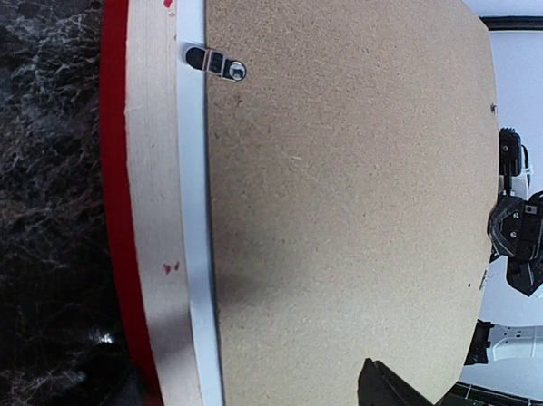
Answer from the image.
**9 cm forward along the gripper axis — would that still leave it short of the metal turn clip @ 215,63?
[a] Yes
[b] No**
b

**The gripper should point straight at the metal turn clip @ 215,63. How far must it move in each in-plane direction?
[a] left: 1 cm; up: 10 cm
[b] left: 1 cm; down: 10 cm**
a

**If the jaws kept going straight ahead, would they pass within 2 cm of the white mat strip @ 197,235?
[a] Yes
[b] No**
b

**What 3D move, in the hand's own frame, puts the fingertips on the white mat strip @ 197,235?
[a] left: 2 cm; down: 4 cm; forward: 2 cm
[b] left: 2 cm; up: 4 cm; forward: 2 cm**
b

